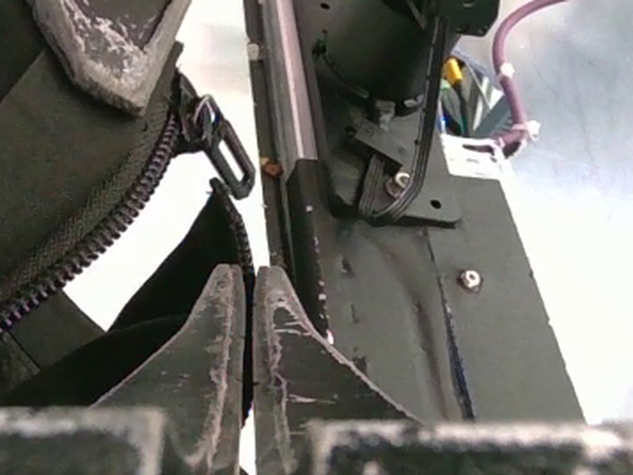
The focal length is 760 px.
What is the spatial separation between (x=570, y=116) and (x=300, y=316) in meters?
0.430

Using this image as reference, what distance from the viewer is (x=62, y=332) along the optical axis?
0.275 m

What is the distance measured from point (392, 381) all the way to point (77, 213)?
0.220 m

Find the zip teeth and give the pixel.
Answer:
(61, 275)

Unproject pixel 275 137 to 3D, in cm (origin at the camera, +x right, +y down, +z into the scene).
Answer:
(-2.2, -5.2, 38.8)

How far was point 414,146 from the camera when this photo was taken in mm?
395

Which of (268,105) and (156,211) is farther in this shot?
(268,105)

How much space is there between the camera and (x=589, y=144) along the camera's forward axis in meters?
0.488

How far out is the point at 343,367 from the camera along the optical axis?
0.312 ft

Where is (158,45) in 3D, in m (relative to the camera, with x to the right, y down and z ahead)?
(-0.029, -0.035, 0.135)

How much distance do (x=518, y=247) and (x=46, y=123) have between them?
314mm

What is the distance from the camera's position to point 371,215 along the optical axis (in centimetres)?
36.2

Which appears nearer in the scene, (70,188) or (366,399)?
(366,399)

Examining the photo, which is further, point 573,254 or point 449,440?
point 573,254

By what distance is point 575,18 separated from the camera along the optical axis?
1.931 feet

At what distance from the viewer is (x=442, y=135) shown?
1.394 ft

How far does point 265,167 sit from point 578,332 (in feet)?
0.565

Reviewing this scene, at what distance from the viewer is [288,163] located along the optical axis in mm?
376
